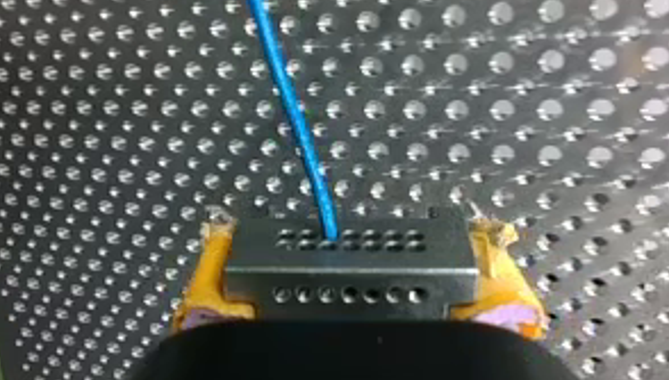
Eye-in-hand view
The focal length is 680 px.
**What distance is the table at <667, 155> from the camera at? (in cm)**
About 27.5cm from the camera.

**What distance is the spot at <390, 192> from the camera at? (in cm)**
About 33.5cm from the camera.

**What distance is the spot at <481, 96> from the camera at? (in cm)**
About 30.2cm from the camera.

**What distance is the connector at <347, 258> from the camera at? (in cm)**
About 11.2cm from the camera.

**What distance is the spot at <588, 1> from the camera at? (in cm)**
About 27.4cm from the camera.

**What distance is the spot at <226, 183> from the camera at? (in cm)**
About 37.6cm from the camera.

